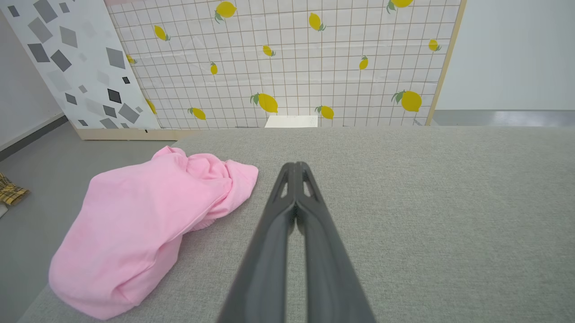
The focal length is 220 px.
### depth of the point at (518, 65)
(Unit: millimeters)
884 millimeters.

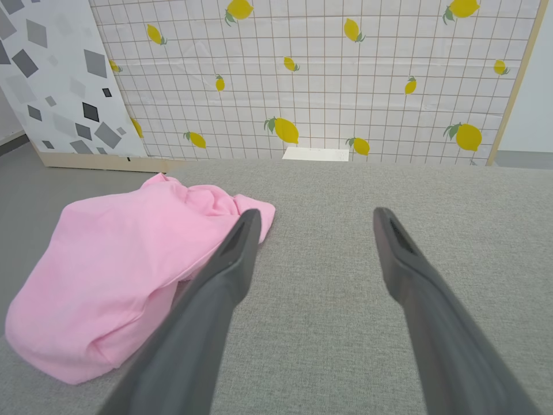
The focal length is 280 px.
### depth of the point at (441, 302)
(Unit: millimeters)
65 millimeters.

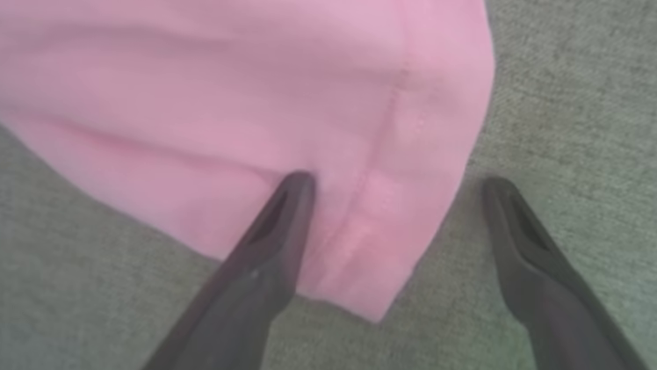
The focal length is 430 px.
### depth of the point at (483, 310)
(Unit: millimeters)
95 millimeters.

